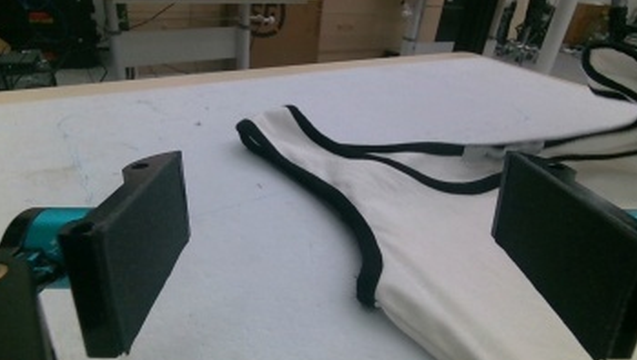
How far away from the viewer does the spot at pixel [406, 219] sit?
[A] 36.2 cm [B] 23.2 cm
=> B
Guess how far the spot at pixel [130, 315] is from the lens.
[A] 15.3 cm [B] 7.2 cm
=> B
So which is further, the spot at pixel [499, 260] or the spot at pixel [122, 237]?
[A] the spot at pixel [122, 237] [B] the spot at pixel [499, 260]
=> B
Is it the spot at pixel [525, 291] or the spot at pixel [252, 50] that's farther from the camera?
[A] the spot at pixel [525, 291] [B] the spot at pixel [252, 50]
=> B
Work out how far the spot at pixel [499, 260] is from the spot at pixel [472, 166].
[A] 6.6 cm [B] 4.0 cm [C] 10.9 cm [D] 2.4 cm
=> C
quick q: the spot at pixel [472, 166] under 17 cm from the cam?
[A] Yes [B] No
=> B
